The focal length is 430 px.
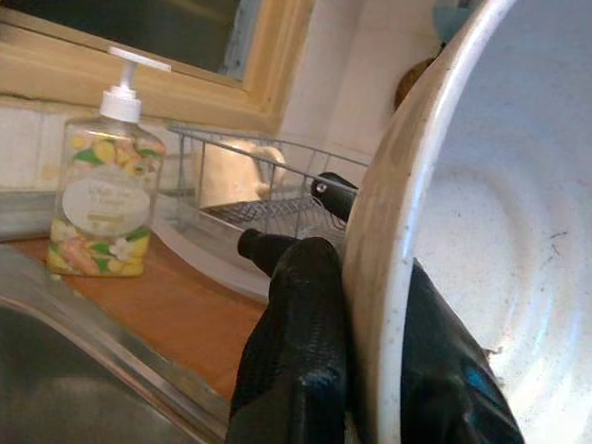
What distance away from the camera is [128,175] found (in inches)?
13.75

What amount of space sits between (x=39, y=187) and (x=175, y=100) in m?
0.191

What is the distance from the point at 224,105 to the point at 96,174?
316 millimetres

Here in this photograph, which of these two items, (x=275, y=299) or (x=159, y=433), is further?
(x=159, y=433)

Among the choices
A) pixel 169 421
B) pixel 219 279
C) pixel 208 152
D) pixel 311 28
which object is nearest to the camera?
pixel 169 421

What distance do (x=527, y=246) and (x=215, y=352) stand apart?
233 mm

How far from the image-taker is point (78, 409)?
27.7cm

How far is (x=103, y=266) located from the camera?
362 mm

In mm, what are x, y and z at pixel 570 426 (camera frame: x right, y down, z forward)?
(93, 70, 142)

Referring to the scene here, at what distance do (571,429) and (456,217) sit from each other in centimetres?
8.5

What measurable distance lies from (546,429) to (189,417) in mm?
181

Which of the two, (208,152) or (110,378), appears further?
(208,152)

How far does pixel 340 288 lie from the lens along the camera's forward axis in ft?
0.235

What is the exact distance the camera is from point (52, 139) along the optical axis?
0.423 metres

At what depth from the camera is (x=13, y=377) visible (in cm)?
29.3

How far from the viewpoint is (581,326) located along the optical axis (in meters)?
0.149

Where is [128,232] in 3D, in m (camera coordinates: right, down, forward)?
(-0.139, 0.009, 0.362)

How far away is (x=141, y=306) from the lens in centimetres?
34.3

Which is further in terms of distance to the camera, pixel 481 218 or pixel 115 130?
pixel 115 130

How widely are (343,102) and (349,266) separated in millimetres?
820

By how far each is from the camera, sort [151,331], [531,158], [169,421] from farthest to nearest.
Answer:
[151,331]
[169,421]
[531,158]

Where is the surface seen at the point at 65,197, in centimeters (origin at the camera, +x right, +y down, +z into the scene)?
(-17.7, -1.9, 33.7)

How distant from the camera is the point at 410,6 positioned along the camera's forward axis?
77.2cm
